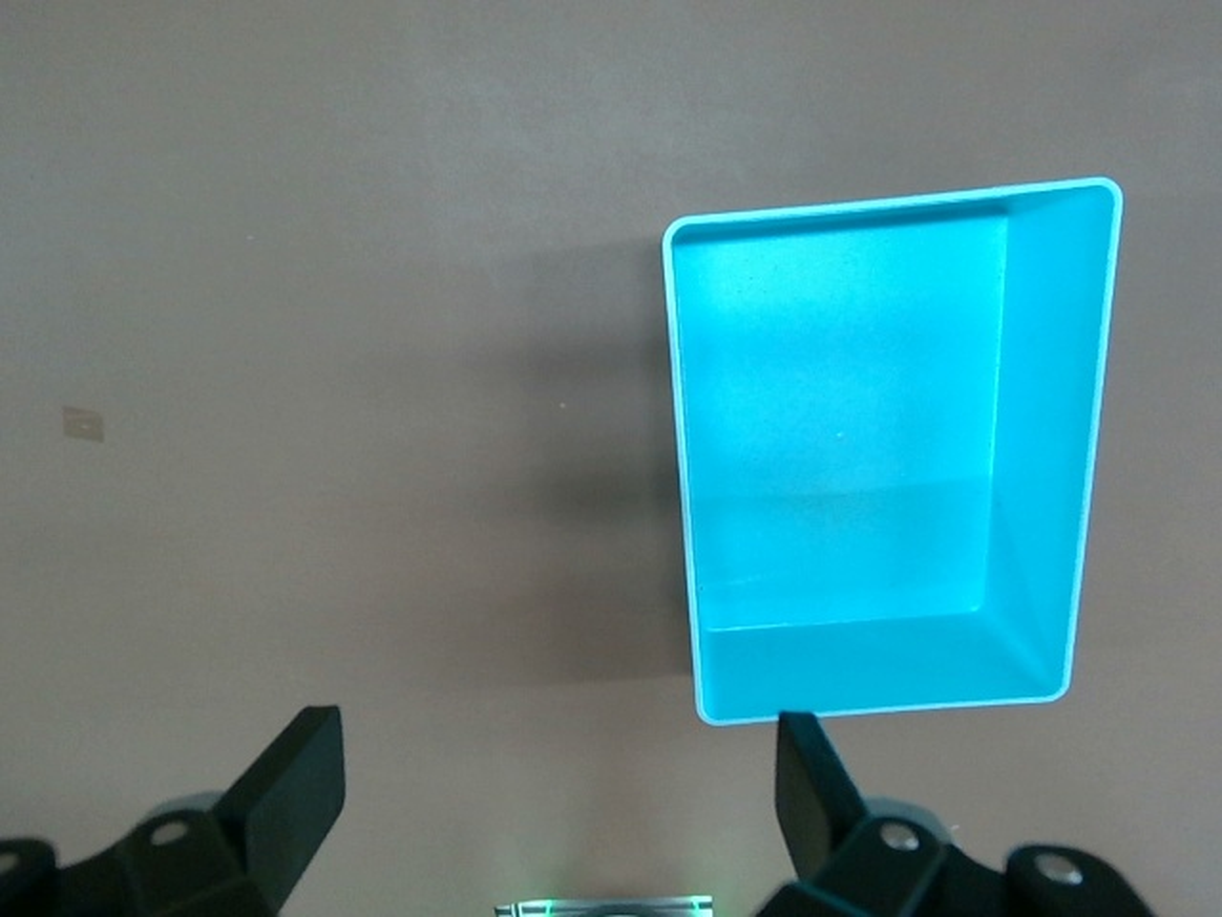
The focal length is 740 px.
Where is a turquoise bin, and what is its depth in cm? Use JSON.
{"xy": [888, 362], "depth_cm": 51.0}
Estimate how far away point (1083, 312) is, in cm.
41.5
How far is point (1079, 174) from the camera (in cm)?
47.3
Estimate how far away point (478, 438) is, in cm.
53.4
